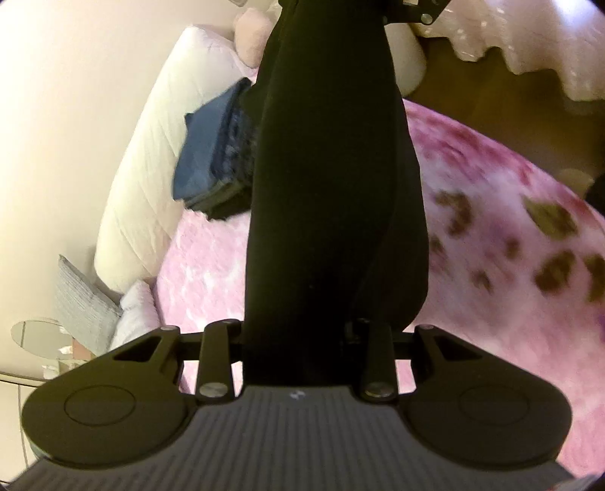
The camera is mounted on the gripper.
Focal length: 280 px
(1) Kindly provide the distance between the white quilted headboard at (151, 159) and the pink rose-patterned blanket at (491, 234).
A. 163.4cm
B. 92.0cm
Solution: B. 92.0cm
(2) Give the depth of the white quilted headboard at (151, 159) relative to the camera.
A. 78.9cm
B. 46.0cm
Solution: A. 78.9cm
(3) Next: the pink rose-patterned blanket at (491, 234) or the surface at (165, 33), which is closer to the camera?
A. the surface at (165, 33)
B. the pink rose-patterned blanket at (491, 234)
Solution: B. the pink rose-patterned blanket at (491, 234)
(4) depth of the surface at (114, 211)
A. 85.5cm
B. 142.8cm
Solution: A. 85.5cm
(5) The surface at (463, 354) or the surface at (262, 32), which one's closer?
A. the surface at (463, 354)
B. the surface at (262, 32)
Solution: A. the surface at (463, 354)
